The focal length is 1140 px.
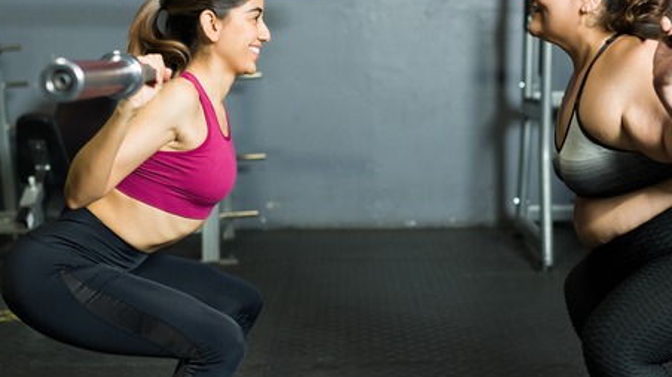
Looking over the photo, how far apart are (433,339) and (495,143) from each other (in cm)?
186

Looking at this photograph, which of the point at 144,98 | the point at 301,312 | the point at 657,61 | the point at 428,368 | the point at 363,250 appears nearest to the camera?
the point at 657,61

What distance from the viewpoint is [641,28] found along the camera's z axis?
6.10ft

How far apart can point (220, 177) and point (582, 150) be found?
0.64 metres

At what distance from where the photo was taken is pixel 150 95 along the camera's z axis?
195 centimetres

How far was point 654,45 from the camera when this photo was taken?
1.93 m

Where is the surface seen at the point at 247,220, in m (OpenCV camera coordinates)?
(-0.39, 0.14, 5.04)

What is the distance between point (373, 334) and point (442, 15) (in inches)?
78.2

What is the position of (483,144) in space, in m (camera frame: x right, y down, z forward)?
(0.66, -0.19, 5.03)

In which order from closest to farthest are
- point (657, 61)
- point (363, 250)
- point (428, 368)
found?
point (657, 61) → point (428, 368) → point (363, 250)

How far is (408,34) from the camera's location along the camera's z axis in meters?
4.97

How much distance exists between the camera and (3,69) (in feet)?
16.2

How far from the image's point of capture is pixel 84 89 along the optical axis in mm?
1325

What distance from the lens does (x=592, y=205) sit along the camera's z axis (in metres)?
2.06

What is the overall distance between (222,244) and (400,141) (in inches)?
36.4

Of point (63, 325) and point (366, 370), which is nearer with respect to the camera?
point (63, 325)

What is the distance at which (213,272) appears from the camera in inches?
90.9

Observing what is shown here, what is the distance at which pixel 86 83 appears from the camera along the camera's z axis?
1.33 metres

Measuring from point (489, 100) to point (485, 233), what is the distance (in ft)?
1.94

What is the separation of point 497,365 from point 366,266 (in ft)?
4.33

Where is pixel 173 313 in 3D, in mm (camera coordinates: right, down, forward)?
(-276, 214, 1958)

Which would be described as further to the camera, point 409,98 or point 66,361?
point 409,98

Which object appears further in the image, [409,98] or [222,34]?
[409,98]
